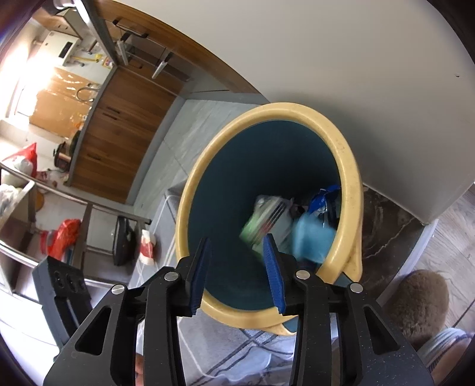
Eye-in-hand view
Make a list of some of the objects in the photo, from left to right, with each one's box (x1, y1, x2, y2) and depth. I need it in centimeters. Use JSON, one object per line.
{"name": "wooden cabinet", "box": [71, 67, 175, 203], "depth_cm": 129.3}
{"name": "trash can", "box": [176, 103, 363, 335], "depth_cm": 26.2}
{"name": "blue plastic packet", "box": [308, 185, 341, 213], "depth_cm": 25.2}

